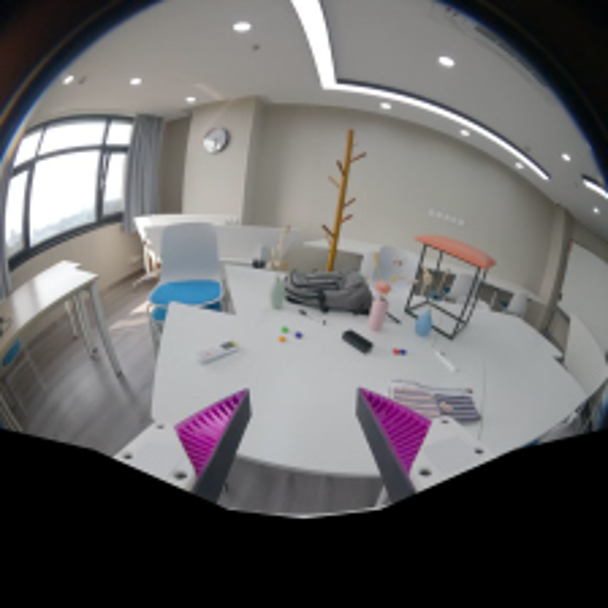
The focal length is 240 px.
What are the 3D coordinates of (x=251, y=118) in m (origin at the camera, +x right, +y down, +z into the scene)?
(-0.646, -2.241, 2.161)

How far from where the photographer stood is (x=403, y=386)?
2.383ft

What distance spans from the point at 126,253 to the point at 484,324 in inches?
164.01

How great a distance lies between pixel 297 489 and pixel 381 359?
87.1cm

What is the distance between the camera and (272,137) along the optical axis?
2599 mm

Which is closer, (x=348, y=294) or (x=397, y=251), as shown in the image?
(x=348, y=294)

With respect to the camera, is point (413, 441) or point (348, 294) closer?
point (413, 441)

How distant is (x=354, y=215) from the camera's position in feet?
9.733

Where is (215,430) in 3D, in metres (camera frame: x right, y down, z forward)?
(-0.046, 0.066, 0.105)

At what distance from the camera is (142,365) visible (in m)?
1.562

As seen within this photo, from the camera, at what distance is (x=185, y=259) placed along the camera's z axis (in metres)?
1.410

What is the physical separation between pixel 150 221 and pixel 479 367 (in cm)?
331.8

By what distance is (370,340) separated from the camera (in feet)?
3.250

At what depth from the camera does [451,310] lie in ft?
4.626

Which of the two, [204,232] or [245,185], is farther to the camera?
[245,185]

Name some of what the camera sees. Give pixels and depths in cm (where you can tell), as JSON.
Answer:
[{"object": "tall wooden coat-rack-like stand", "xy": [343, 196], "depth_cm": 150.1}, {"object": "small red-framed rack", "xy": [451, 275]}, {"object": "wide white counter", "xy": [286, 367], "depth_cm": 77.6}, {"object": "blue chair", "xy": [188, 289], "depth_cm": 133.8}, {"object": "striped grey-and-white cloth", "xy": [435, 405], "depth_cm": 63.6}]

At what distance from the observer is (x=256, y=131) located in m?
2.411

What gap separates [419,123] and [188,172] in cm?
321.1
